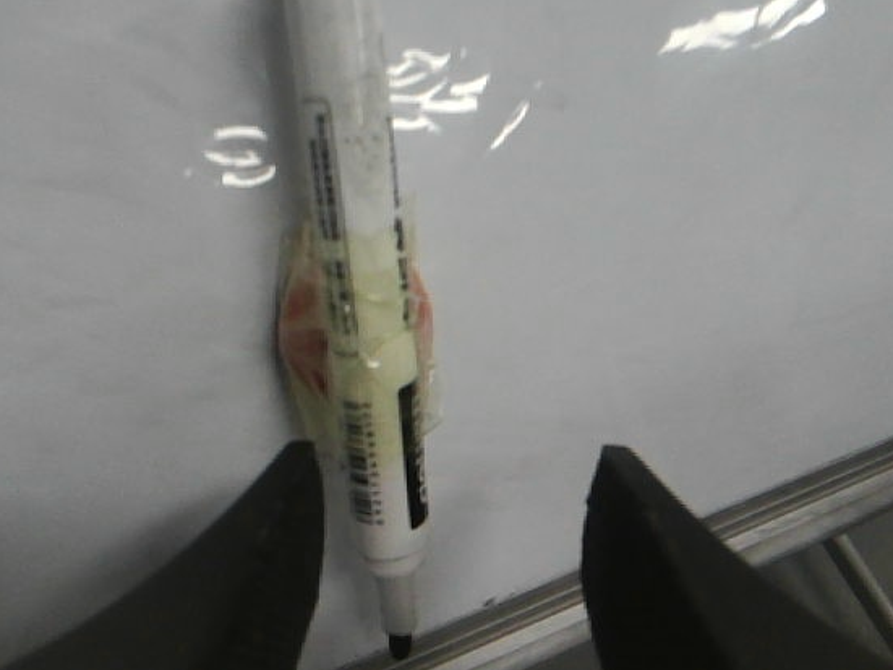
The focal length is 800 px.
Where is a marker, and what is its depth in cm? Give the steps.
Pixel: (342, 111)
Edges: (326, 289), (410, 279)
Size in the image = sqrt((410 - 326)^2 + (289 - 279)^2) = 85 px
Real size: about 1.5 cm
Depth = focal length * real size / size in the image = 800 * 1.5 / 85 = 14.1 cm
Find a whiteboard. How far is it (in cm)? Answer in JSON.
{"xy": [689, 141], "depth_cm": 18.5}
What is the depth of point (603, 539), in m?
0.105
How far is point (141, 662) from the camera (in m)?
0.063
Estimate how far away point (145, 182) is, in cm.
14.7
